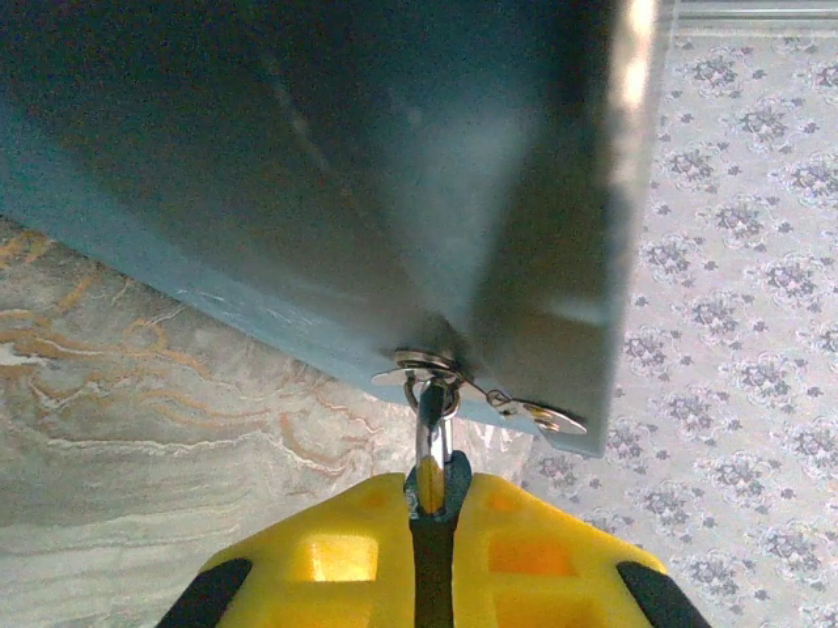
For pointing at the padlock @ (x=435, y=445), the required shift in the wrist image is up.
